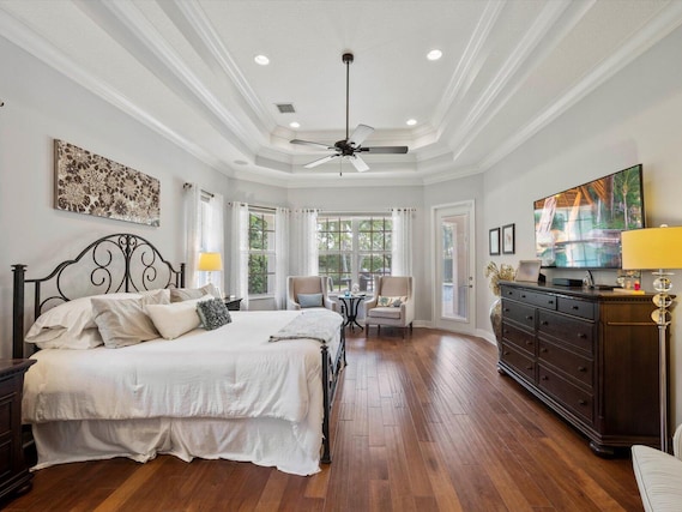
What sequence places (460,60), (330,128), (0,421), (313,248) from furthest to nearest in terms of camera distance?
1. (313,248)
2. (330,128)
3. (460,60)
4. (0,421)

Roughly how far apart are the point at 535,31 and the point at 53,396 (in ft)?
14.4

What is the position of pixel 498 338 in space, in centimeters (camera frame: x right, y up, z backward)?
(192, -101, -382)

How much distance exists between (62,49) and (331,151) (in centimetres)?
362

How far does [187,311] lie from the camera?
114 inches

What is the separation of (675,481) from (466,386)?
85.8 inches

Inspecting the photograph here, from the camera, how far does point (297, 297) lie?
5.83 metres

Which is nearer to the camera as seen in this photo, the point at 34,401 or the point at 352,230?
the point at 34,401

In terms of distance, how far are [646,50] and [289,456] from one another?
12.6ft

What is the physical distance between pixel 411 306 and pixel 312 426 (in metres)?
3.87

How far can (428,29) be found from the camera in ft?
9.38

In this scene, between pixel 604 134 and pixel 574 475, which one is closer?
pixel 574 475

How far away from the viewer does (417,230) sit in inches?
244

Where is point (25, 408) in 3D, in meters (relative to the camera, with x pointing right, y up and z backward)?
(-2.01, -0.97, -2.14)

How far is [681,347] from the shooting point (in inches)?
80.3

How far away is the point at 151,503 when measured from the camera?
1.84m

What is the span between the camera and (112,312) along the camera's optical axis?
7.96 feet

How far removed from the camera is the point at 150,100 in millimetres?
3247

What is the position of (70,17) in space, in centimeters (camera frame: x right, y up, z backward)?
(-177, 157, -218)

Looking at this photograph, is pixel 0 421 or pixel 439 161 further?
pixel 439 161

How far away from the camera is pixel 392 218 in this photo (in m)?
6.25

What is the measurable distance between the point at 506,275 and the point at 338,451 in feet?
9.96

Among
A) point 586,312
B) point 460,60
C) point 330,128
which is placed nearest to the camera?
point 586,312
